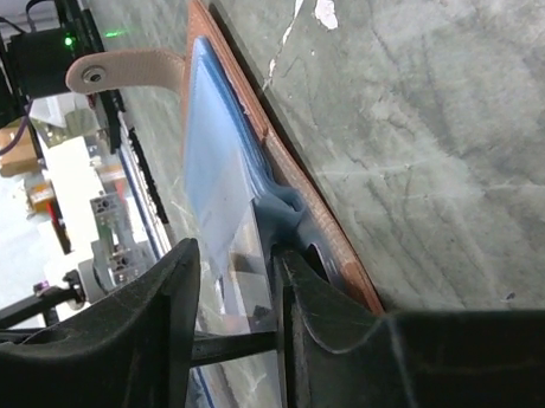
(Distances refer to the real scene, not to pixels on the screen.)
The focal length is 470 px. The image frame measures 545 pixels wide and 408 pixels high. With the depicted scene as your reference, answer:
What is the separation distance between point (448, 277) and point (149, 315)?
57mm

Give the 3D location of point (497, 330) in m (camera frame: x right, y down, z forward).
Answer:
(0.016, 0.009, 0.035)

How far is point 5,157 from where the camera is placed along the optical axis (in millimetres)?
2847

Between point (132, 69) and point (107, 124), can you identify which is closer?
point (132, 69)

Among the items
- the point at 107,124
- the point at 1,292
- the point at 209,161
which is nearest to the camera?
the point at 209,161

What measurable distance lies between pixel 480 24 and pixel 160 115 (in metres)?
0.22

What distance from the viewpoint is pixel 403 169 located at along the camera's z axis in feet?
0.31

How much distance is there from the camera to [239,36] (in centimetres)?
14.2

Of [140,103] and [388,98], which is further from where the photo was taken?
[140,103]

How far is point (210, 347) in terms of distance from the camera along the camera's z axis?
0.482 ft

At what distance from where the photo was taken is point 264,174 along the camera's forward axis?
13.4 cm

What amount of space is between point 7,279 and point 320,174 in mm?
3128

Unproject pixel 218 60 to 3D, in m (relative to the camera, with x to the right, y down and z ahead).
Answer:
(-0.017, -0.046, 0.147)

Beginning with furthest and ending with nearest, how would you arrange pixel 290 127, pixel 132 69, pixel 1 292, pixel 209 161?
pixel 1 292
pixel 132 69
pixel 209 161
pixel 290 127

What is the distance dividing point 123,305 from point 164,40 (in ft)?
0.54

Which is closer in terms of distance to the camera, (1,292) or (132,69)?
(132,69)

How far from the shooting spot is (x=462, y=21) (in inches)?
2.81

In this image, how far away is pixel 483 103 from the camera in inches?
2.84

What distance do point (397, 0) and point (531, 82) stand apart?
2.9 centimetres

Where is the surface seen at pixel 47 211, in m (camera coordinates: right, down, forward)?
(-1.394, 0.044, 2.831)

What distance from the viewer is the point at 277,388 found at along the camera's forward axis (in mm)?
214

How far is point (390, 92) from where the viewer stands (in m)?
0.09

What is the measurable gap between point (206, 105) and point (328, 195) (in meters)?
0.06
